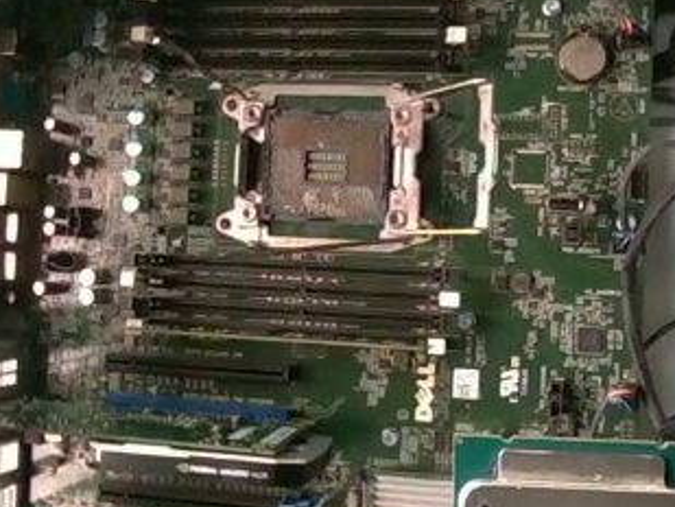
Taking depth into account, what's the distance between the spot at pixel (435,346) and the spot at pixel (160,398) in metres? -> 0.13
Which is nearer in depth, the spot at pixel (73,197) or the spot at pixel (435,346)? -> spot at pixel (435,346)
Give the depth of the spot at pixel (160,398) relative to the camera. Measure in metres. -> 0.41
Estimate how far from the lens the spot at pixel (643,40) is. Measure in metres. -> 0.36
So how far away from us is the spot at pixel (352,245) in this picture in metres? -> 0.39
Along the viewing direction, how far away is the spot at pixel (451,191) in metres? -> 0.38
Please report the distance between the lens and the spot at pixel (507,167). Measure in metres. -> 0.38
